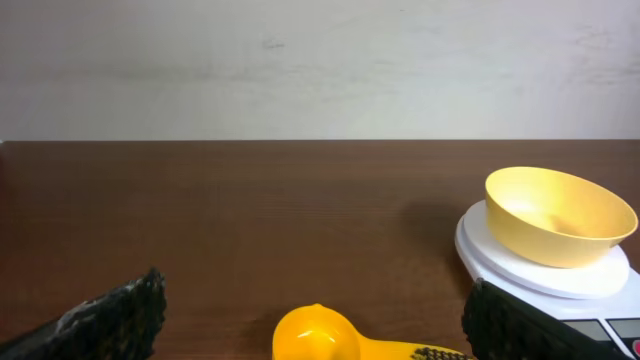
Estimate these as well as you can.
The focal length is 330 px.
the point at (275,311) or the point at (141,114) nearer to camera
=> The point at (275,311)
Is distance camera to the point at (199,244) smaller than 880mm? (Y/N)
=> Y
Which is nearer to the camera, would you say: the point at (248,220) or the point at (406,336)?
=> The point at (406,336)
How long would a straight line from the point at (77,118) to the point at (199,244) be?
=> 417mm
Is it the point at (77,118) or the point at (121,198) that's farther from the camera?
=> The point at (77,118)
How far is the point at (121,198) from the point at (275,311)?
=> 288mm
